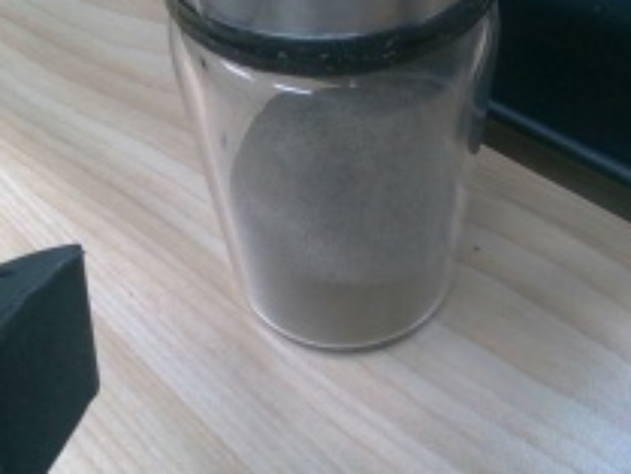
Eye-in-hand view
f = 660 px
- the point at (569,439) depth estimate (centimetres): 14.9
- range to the point at (143,282) (centimetres): 18.0
- 3D distance between the point at (131,270) and the point at (351,378) (centimetres): 6.8
- camera range gap the point at (95,149) over the point at (351,378) (centimetres): 5.1
- lens-to-point at (131,270) distance (centimetres): 18.2
- camera depth of the point at (339,415) (centimetres): 15.5
- the point at (327,433) distance from viewpoint (centimetres): 15.2
- point-to-point distance the point at (569,439)–the point at (339,415) (centimetres): 5.3
